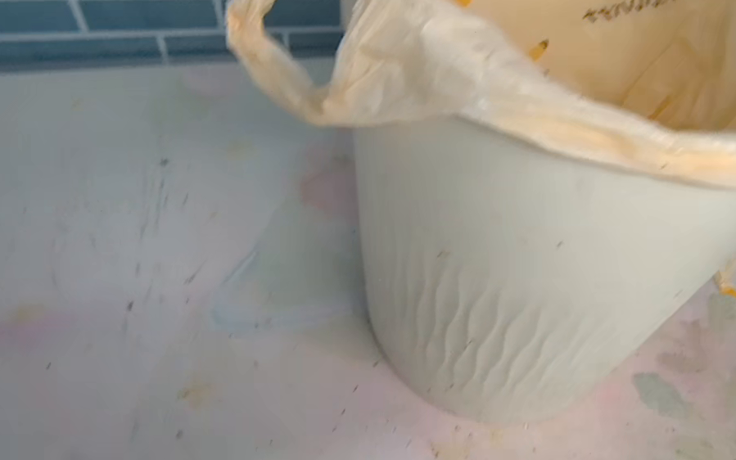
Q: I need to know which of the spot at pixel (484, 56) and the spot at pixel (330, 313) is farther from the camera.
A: The spot at pixel (330, 313).
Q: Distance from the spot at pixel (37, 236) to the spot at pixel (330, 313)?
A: 22.9cm.
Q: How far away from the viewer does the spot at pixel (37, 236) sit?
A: 49.4cm.
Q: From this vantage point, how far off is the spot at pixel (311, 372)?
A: 42.8cm.
